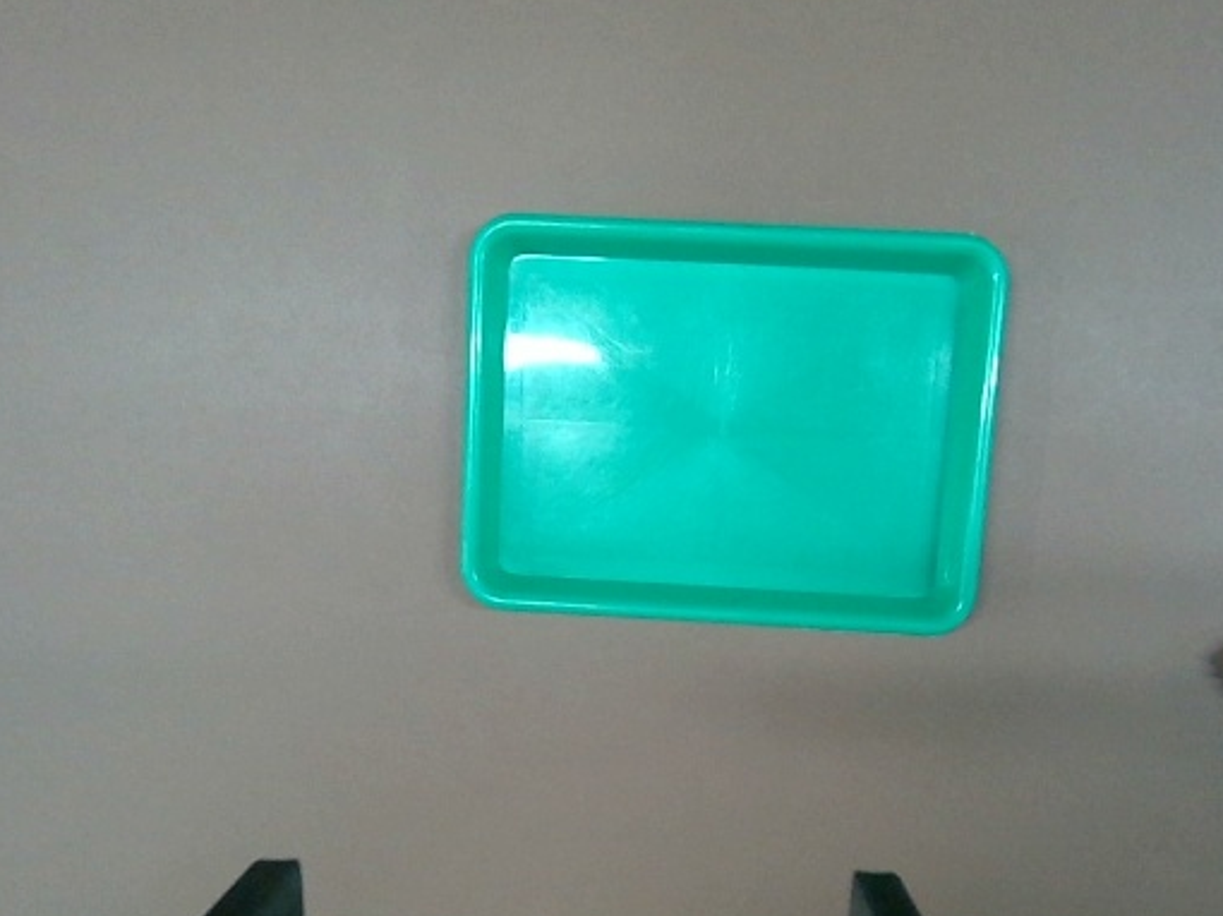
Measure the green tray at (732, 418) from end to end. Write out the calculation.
True span ~ 33.7 cm
Endpoints: (467, 411), (992, 436)
Span in pixels = sqrt((992 - 467)**2 + (436 - 411)**2) = 526 px
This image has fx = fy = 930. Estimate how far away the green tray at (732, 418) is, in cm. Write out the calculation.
Depth = focal length * true span / span in pixels = 930 * 33.7 / 526 = 59.6 cm
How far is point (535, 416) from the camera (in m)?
0.623
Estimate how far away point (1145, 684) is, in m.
0.634
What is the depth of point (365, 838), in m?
0.674
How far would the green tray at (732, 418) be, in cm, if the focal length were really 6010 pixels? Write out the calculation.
Depth = focal length * true span / span in pixels = 6010 * 33.7 / 526 = 385.1 cm
